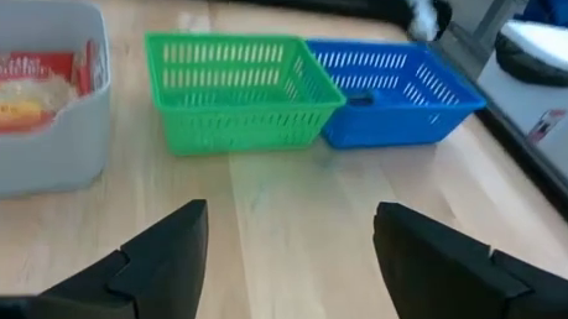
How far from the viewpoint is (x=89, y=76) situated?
28.2cm

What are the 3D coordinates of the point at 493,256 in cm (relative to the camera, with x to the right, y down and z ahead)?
(3.7, 1.7, 7.5)

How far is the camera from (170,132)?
0.965ft

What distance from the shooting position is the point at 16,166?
234 millimetres

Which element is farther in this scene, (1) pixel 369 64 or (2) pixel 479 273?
(1) pixel 369 64

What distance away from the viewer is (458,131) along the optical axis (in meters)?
0.45

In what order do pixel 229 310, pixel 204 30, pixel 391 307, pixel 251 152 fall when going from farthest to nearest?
1. pixel 204 30
2. pixel 251 152
3. pixel 391 307
4. pixel 229 310

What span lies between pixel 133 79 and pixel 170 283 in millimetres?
344

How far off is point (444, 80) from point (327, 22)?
0.22 m

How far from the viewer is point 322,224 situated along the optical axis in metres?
0.31

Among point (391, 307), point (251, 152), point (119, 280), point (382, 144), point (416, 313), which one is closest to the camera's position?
point (119, 280)

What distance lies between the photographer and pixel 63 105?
10.54 inches

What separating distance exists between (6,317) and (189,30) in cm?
48.2

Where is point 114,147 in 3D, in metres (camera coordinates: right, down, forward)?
(-0.136, -0.009, 0.307)

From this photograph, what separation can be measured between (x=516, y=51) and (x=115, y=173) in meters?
1.56

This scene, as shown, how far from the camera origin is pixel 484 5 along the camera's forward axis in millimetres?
3442

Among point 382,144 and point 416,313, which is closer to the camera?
point 416,313

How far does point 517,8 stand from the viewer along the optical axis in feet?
9.59

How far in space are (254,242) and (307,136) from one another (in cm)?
11.3

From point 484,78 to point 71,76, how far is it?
5.375ft

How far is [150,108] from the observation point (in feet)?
1.16

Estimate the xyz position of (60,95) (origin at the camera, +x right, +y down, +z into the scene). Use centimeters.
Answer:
(-16.2, -4.6, 27.3)

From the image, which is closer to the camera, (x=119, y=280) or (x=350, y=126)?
(x=119, y=280)
